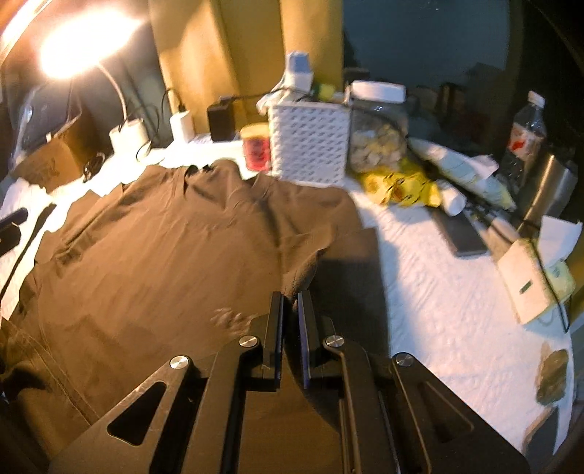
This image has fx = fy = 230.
> what depth is the point at (296, 145) at
Report lengths in meters. Roughly is fine.
That's 0.26 metres.
> Estimate the distance that separates the point at (296, 145) and the point at (230, 91). Report lengths in meters. Roughly is fine.
Around 0.18 metres.
> Is the point at (230, 91) nearer to the point the photo was taken from than the point at (380, 96)?
no
